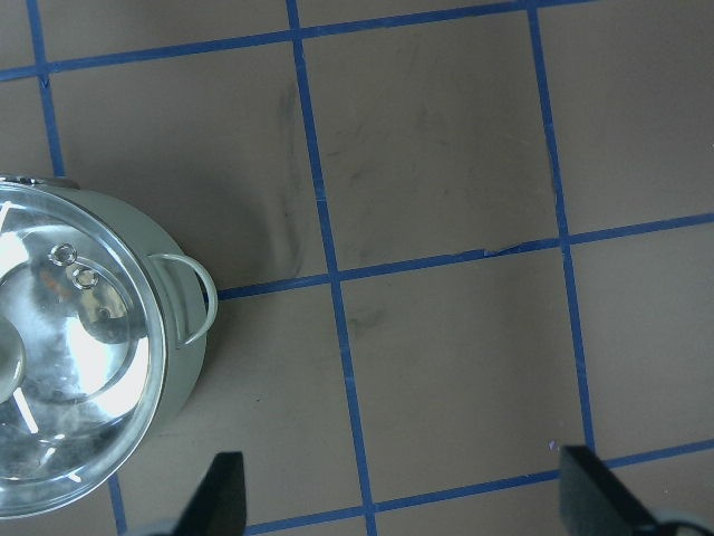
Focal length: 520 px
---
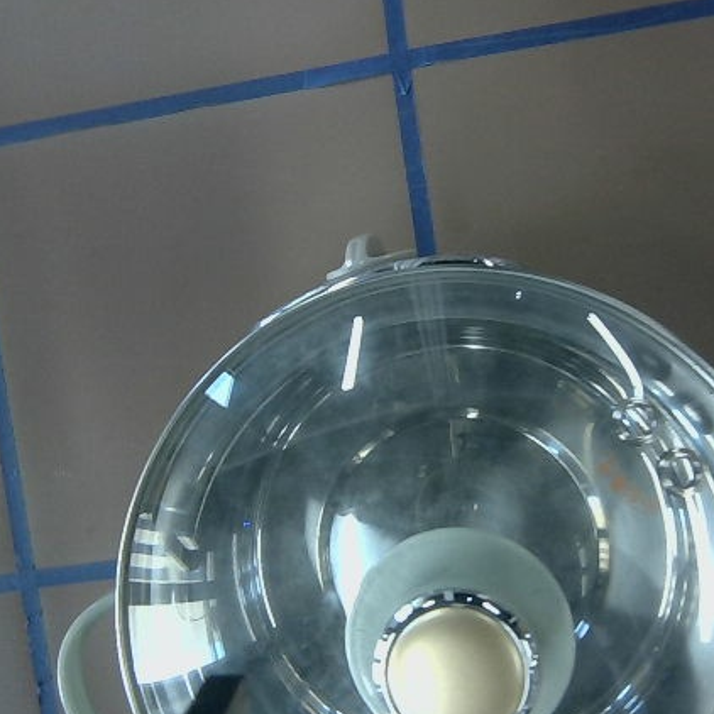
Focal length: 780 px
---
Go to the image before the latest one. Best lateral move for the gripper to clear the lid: right.
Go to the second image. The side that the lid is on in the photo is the right.
